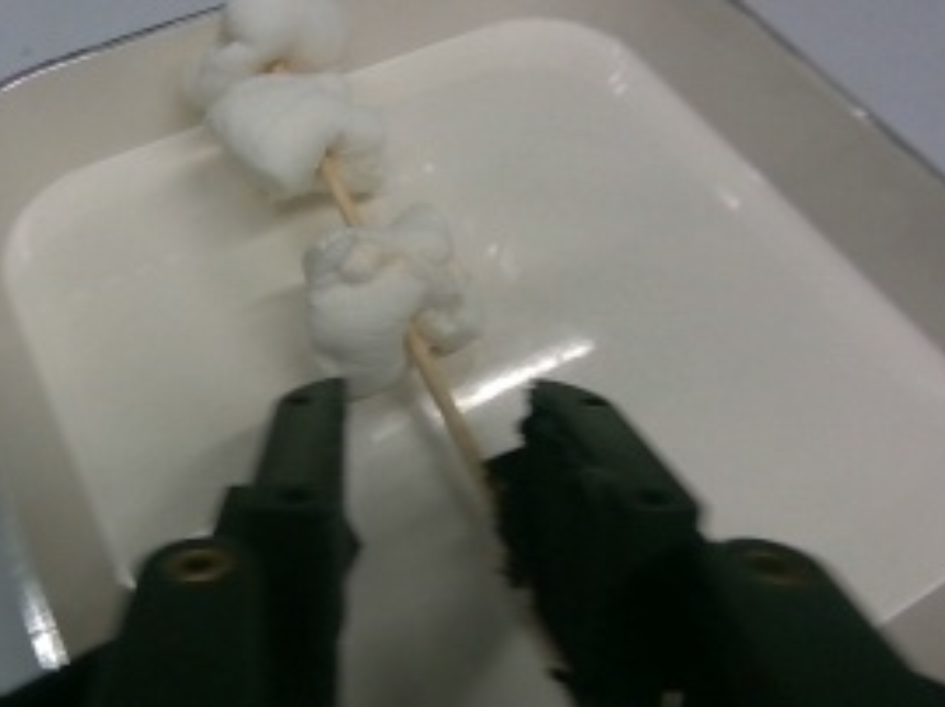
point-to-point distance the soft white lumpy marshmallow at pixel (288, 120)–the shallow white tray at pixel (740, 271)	8.3 cm.
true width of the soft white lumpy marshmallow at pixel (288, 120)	1.9 cm.
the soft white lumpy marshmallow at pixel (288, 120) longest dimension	2.8 cm.
